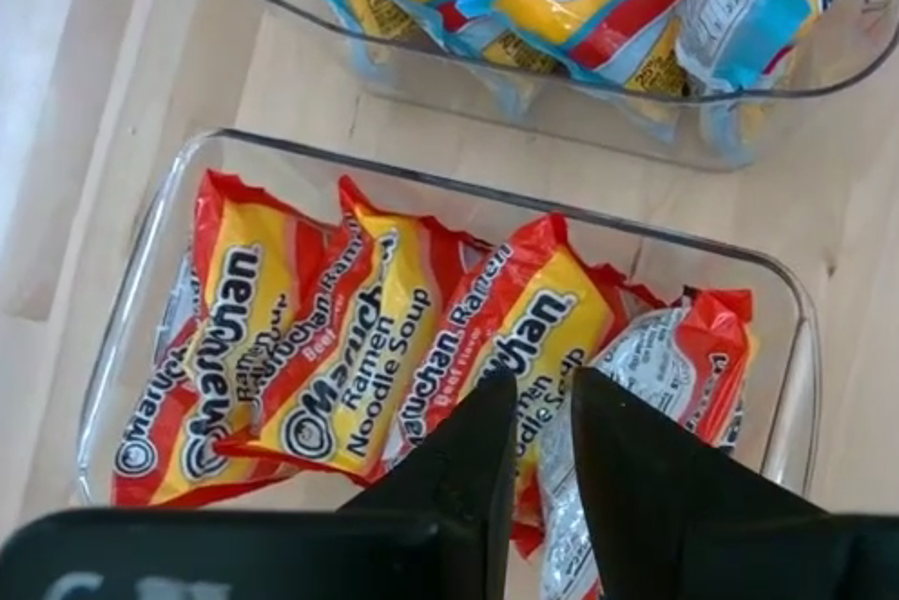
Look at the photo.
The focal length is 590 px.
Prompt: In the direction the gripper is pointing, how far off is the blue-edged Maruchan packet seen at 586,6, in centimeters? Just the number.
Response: 16.6

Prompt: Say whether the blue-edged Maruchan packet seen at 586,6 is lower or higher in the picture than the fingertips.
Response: Higher

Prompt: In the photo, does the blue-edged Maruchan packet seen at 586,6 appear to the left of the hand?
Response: No

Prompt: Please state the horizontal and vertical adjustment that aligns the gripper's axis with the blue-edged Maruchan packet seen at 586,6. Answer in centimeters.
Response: right: 3.0 / up: 8.2

